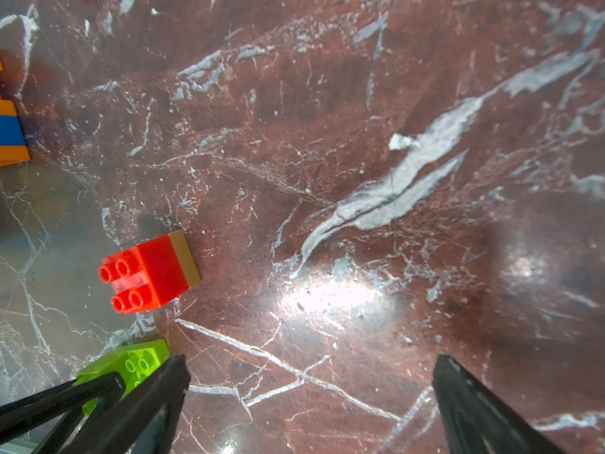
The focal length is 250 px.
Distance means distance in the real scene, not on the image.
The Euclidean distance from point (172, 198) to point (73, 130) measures 0.09 meters.
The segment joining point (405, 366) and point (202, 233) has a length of 0.12 meters.
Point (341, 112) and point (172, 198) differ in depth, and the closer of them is point (341, 112).
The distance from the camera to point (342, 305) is 0.12 meters.
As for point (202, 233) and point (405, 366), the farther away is point (202, 233).
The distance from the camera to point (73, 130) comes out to 0.17 meters.
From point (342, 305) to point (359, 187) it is 0.05 meters.
